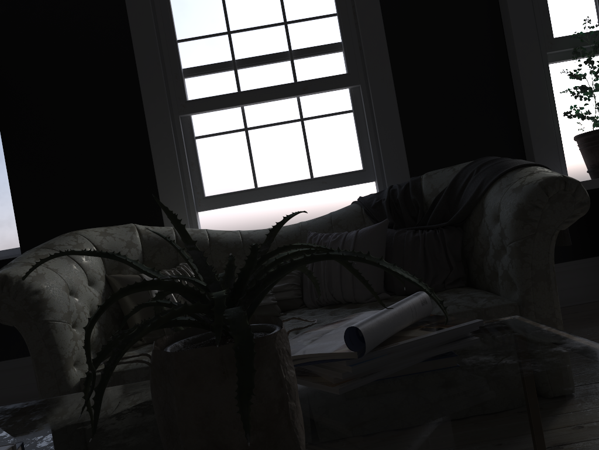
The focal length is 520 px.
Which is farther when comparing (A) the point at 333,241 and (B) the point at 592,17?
(B) the point at 592,17

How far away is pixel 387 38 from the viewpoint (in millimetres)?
3961

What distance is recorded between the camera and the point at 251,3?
3.87 m

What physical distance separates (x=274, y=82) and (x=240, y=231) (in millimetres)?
1218

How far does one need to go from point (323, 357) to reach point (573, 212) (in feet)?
5.97

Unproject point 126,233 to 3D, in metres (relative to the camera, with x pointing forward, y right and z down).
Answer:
(3.15, -1.05, -0.01)

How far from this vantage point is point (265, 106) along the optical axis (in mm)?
3920

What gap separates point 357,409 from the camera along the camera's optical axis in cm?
88

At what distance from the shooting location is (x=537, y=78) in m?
3.83

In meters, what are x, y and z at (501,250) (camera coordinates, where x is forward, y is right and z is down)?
(2.49, 0.97, 0.07)

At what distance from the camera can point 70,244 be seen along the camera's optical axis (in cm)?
282

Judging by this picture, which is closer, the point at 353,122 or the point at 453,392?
the point at 453,392

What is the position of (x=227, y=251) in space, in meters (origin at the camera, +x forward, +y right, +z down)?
(3.26, -0.45, 0.10)

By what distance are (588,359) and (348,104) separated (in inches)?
127

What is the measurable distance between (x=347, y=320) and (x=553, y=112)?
3423mm

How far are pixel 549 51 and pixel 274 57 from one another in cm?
205

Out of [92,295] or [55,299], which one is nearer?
[55,299]

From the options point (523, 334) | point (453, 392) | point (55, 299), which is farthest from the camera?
point (55, 299)

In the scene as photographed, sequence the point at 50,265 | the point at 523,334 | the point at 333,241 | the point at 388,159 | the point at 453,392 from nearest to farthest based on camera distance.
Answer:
the point at 453,392
the point at 523,334
the point at 50,265
the point at 333,241
the point at 388,159

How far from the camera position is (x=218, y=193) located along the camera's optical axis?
3.91m

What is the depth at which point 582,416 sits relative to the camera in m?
0.70

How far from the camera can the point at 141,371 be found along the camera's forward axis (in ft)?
7.55

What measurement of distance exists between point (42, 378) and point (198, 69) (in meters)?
2.48
